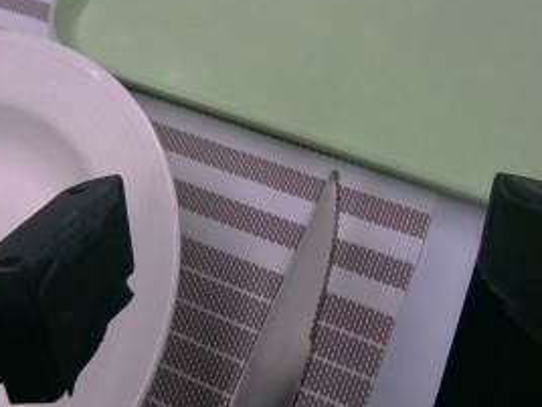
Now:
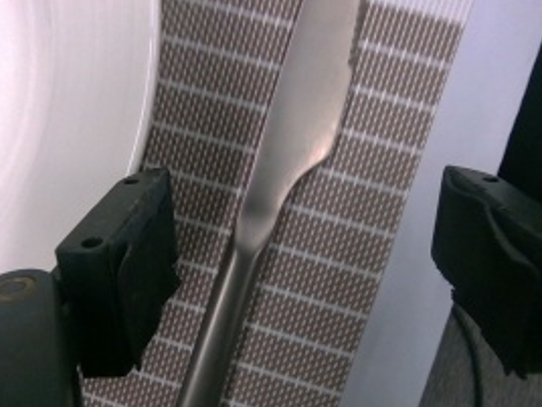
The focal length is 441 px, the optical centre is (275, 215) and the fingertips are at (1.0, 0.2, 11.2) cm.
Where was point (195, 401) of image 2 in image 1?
out of view
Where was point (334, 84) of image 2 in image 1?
[297, 350]
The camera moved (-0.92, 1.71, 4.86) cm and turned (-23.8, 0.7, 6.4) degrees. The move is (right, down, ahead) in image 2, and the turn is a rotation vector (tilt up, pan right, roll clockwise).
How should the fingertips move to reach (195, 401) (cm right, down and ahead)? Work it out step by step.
In image 1: out of view, so can't triangulate
Depth ≈ 13.7 cm
Right of the camera = (x - centre x) · depth / focal length = (195 - 275) · 13.7 / 441 = -2.5 cm
Down from the camera = (y - centre y) · depth / focal length = (401 - 215) · 13.7 / 441 = 5.8 cm
From the fingertips = (right, down, depth) - fingertips = (-2.5, 5.8, 13.7) - (1.0, 0.2, 11.2) = (-3.5, 5.6, 2.5) cm
Would the fingertips close on that exact spot? no
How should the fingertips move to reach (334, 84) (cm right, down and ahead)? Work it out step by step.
In image 1: (297, 350)
Lens distortion: small
Corrected for the turn = (297, 350) rotated by (23.8, -0.7, -6.4) degrees = (295, 160)
Shift in y = 160 - 84 = 76 px
Pixels from centre = 160 - 215 = -55 px
Depth = (focal length · move down - pixels from centre · move ahead) / shift = (441 · 1.71 - (-55) · 4.86) / 76 = (754.11 - (-267.3)) / 76 = 1021.41 / 76 = 13.4 cm
Right of the camera = (x - centre x) · depth / focal length = (334 - 275) · 13.4 / 441 = 1.8 cm
Down from the camera = (y - centre y) · depth / focal length = (84 - 215) · 13.4 / 441 = -4.0 cm
From the fingertips = (right, down, depth) - fingertips = (1.8, -4.0, 13.4) - (1.0, 0.2, 11.2) = (0.8, -4.2, 2.2) cm
Would the fingertips close on that exact spot? no
